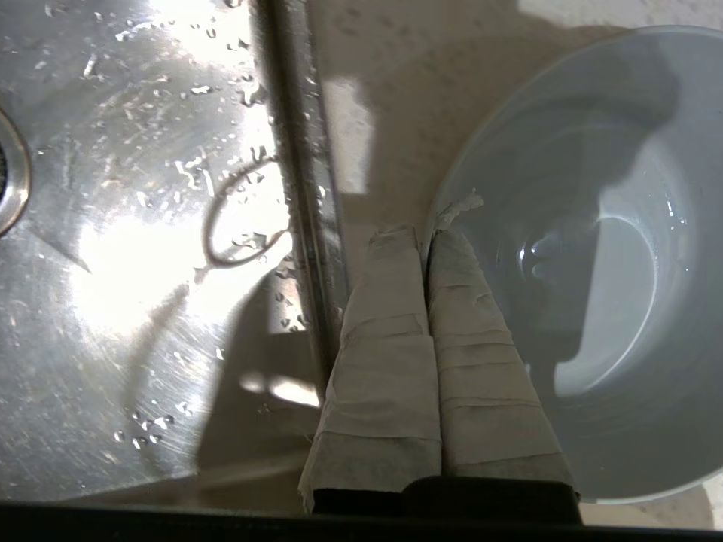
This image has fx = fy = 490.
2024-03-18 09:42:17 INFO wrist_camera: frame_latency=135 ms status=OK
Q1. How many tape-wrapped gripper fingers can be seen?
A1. Two tape-wrapped gripper fingers can be seen.

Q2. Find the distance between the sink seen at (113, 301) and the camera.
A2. It's roughly 364 mm from the lens.

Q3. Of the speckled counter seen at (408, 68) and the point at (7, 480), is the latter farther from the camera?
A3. Yes.

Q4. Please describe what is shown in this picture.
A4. Two gripper fingers wrapped in pale tape extend over the edge of a wet metal sink, beside a round, light-coloured container on a speckled counter.

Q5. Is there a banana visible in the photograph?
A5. No, there is no banana visible.

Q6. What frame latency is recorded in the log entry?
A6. 135 ms

